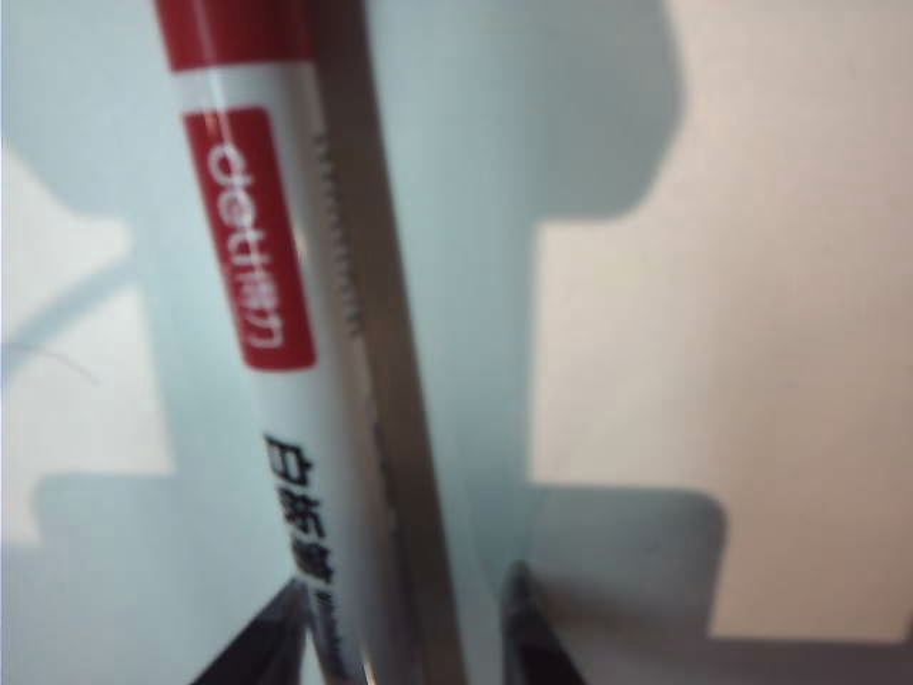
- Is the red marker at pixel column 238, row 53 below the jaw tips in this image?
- No.
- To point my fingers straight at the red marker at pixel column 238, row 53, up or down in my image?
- Up.
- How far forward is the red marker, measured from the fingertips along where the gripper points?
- 0.006 meters.
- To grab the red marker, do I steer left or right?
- Left.
